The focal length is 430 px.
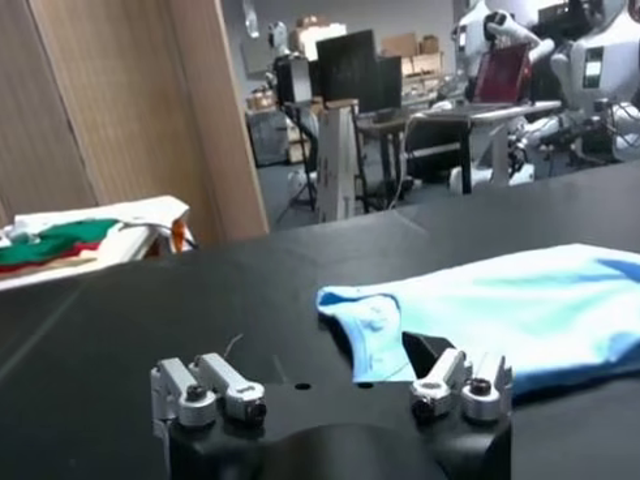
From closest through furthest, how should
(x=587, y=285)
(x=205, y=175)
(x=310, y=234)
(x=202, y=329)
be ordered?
(x=587, y=285)
(x=202, y=329)
(x=310, y=234)
(x=205, y=175)

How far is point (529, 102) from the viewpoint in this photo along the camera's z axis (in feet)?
5.61

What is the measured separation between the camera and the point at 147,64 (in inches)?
68.68

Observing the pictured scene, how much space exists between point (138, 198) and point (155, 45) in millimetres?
641

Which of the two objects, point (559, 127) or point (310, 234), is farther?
point (559, 127)

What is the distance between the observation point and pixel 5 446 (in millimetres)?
336

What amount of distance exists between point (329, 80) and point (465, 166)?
95.6 cm

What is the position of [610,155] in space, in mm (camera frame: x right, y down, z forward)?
(1298, -374, 1933)

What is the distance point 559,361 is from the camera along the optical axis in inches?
11.50

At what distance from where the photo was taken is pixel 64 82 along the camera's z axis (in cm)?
157.4

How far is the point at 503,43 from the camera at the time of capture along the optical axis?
8.861ft

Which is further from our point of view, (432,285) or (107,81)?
(107,81)

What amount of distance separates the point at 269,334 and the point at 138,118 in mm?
1628

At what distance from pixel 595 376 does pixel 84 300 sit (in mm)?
595

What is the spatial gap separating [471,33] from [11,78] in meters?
2.60

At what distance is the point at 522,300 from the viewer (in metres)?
0.36

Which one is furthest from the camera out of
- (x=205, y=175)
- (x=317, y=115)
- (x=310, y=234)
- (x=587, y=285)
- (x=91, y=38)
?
(x=317, y=115)

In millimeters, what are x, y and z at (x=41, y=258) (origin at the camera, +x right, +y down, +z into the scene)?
(-494, 34, 739)

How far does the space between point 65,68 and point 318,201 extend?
207.1 centimetres

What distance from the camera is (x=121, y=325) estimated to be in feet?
1.65

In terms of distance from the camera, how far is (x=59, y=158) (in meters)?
1.69

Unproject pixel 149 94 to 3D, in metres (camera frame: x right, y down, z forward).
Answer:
(-0.719, -0.609, 1.775)

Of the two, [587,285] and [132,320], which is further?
[132,320]
